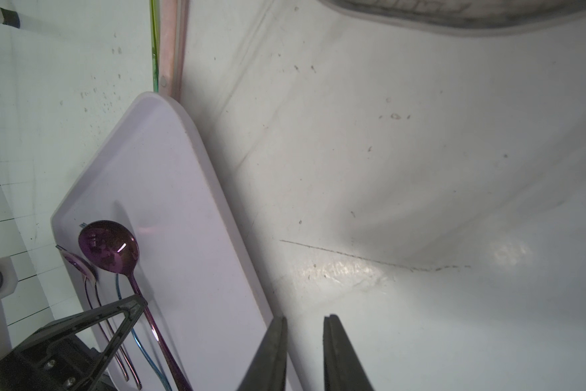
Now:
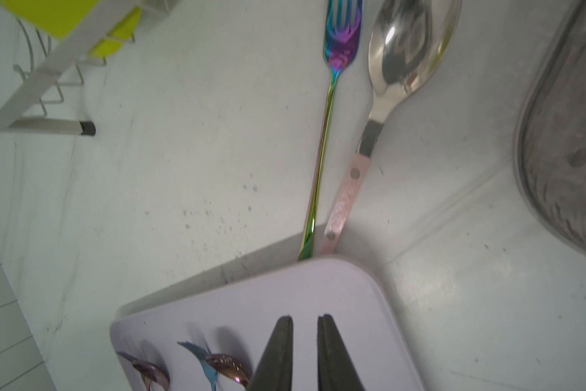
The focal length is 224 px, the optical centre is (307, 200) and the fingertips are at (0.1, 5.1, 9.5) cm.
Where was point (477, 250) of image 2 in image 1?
[289, 75]
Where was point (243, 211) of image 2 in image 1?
[115, 80]
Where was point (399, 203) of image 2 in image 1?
[221, 32]
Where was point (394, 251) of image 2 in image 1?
[223, 97]
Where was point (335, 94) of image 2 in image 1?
out of view
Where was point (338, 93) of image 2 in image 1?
out of view
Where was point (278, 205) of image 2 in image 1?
[135, 65]
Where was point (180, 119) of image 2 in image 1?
out of view
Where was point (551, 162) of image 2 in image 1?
out of view
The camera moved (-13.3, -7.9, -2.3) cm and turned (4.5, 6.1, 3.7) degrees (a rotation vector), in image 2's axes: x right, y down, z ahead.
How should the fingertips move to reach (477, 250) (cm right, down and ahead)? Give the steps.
In image 1: (289, 75)
Lens distortion: small
Without the rotation = (289, 75) rotated by (-4.5, -6.1, -3.7) degrees = (259, 98)
Shift in x = 259 - 477 = -218 px
Pixels from centre = 259 - 307 = -48 px
Depth = (focal length * move right - pixels from centre * move ahead) / shift = (224 * (-13.3) - (-48) * (-2.3)) / (-218) = (-2979.2 - 110.4) / (-218) = -3089.6 / (-218) = 14.2 cm
Right of the camera: about 10.8 cm
Down from the camera: about 3.0 cm
From the fingertips = (right, down, depth) - fingertips = (10.8, 3.0, 14.2) - (0.1, 5.1, 9.5) = (10.7, -2.1, 4.7) cm
Between the fingers? no
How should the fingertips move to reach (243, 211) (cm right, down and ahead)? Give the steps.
In image 1: (115, 80)
Lens distortion: small
Without the rotation = (115, 80) rotated by (-4.5, -6.1, -3.7) degrees = (70, 105)
Shift in x = 70 - 243 = -173 px
Pixels from centre = 70 - 307 = -237 px
Depth = (focal length * move right - pixels from centre * move ahead) / shift = (224 * (-13.3) - (-237) * (-2.3)) / (-173) = (-2979.2 - 545.1) / (-173) = -3524.3 / (-173) = 20.4 cm
Right of the camera = (x - centre x) * depth / focal length = (243 - 307) * 20.4 / 224 = -5.8 cm
Down from the camera = (y - centre y) * depth / focal length = (211 - 200) * 20.4 / 224 = 1.0 cm
From the fingertips = (right, down, depth) - fingertips = (-5.8, 1.0, 20.4) - (0.1, 5.1, 9.5) = (-5.9, -4.1, 10.9) cm
Between the fingers? no
